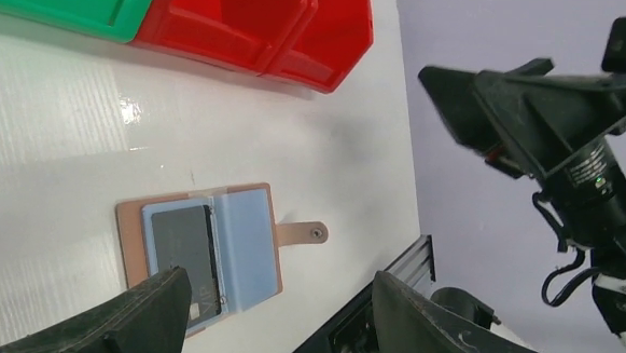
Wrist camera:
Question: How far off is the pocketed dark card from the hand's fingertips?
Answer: Looks like 166 millimetres.

